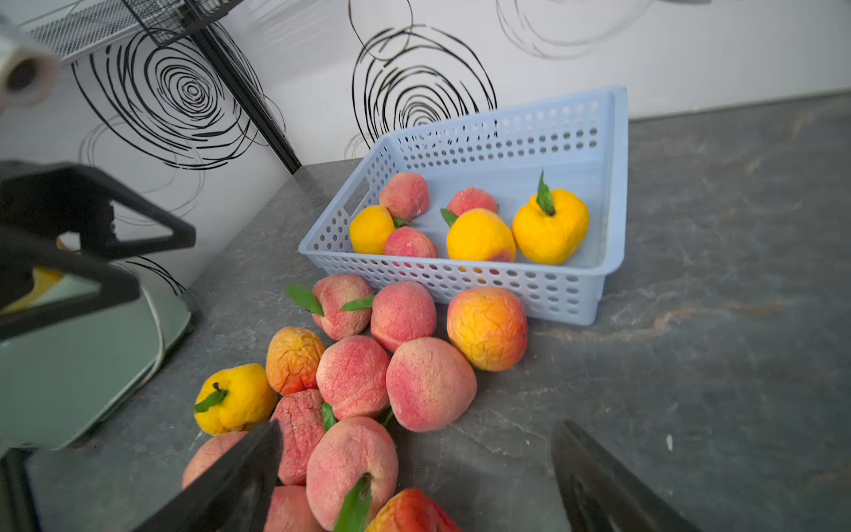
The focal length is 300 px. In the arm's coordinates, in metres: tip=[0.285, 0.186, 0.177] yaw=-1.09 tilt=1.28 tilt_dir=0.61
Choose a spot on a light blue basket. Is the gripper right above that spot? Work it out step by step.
Light blue basket: at (460, 275)
Where the gripper would land: (517, 515)
Offset right in the picture ≈ -0.005 m
Offset up in the picture ≈ 0.157 m
Picture right, in the arm's axes = (cos(yaw), sin(yaw)) = (cos(-1.09), sin(-1.09)) = (0.462, -0.887)
Picture up, in the arm's axes = (-sin(yaw), cos(yaw)) = (0.887, 0.462)
Move = offset right * picture right + offset up * picture up = -0.005 * (0.462, -0.887) + 0.157 * (0.887, 0.462) = (0.137, 0.077) m
New position = tip + move = (0.285, 0.186) + (0.137, 0.077) = (0.422, 0.263) m
Distance to move = sqrt(0.137^2 + 0.077^2) = 0.157 m
Lined up (within 0.02 m)? 0.157 >= 0.02, so no
